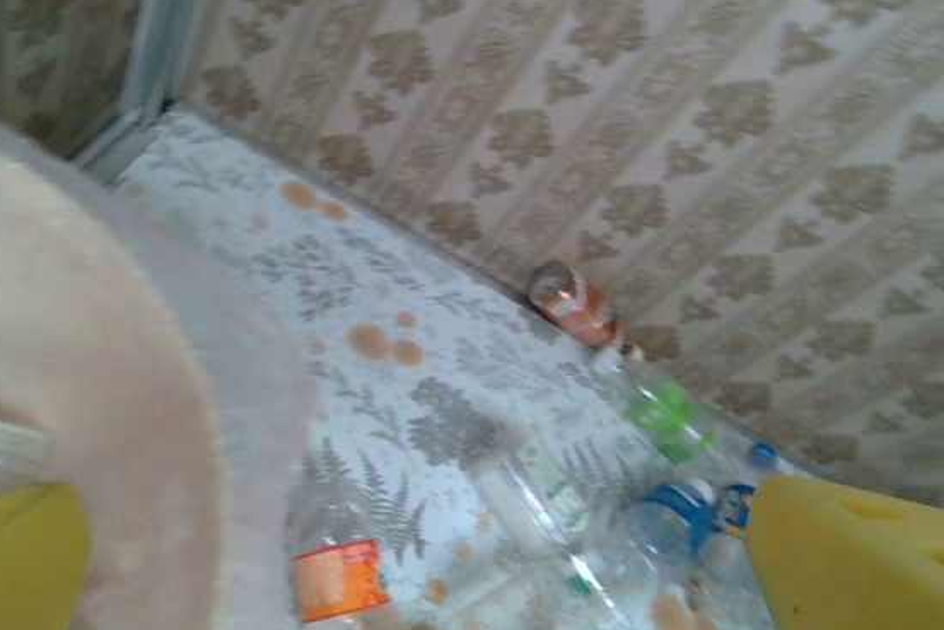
the orange-label bottle at pixel column 338, row 581, width I'd estimate 55 mm.
Measure the width of the red-and-tan labelled bottle at pixel column 565, row 299 from the image. Somewhere near 56 mm.
Along whichever side is longest, how long is the red-and-tan labelled bottle at pixel column 565, row 299? I'd say 116 mm.
What is the direct line distance between the orange-label bottle at pixel column 338, row 581 and the red-and-tan labelled bottle at pixel column 565, row 299? Just about 390 mm.
